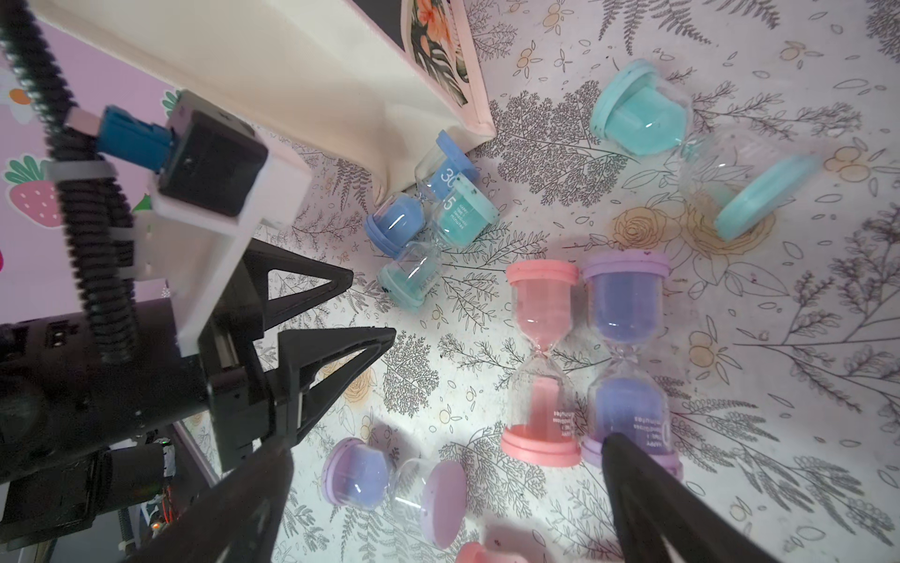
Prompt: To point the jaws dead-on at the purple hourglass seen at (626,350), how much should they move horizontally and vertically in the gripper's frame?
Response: 96 mm right and 20 mm down.

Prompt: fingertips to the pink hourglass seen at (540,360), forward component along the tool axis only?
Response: About 85 mm.

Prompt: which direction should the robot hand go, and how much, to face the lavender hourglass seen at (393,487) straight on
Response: 35 mm left and 128 mm down.

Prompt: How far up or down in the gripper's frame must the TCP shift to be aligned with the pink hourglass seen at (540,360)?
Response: 38 mm down.

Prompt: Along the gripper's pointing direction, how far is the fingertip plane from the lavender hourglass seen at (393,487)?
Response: About 69 mm.

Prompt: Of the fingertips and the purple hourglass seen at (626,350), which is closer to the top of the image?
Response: The purple hourglass seen at (626,350).

